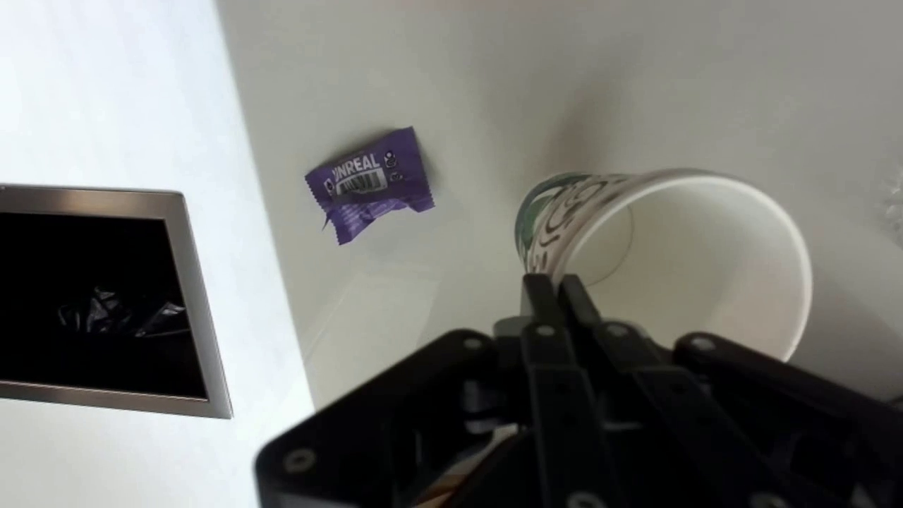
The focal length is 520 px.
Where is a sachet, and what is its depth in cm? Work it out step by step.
Pixel: (370, 183)
Opposite edges: (320, 207), (423, 164)
Size in the image = √((423 - 320)² + (207 - 164)²) = 112 px
True size ≈ 6.9 cm
Distance from the camera = focal length · true size / size in the image = 520 · 6.9 / 112 = 32.0 cm
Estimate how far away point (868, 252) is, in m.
0.296
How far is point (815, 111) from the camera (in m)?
0.268
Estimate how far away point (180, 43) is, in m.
0.294
